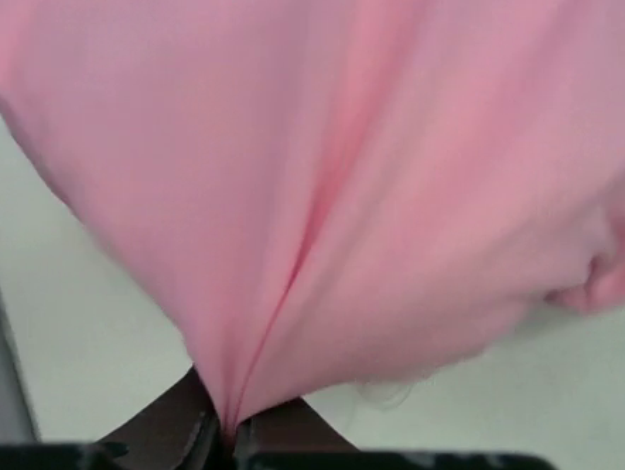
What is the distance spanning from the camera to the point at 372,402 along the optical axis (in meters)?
0.43

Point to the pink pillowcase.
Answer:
[379, 145]

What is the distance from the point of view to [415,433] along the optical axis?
16.83 inches

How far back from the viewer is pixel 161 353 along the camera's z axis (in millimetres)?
430

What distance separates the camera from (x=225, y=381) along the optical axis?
0.325 feet

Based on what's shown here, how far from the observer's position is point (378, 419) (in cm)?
42.8

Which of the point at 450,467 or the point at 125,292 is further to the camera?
the point at 125,292

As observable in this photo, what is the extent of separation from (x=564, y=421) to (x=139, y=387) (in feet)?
1.09

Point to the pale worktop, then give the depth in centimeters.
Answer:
(96,358), 42.6 centimeters

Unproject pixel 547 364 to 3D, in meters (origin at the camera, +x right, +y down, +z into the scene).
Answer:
(0.182, 0.101, 0.441)

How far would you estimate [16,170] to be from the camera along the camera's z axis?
0.45 m

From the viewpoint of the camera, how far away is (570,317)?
44.7 centimetres

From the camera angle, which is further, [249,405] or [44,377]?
[44,377]

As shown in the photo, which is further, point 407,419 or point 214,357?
point 407,419

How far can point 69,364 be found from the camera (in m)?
0.42

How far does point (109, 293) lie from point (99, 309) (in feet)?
0.05

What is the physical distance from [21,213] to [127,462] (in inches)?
17.39

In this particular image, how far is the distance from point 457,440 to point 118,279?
0.30 m

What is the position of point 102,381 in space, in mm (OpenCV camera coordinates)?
(-168, 117, 423)
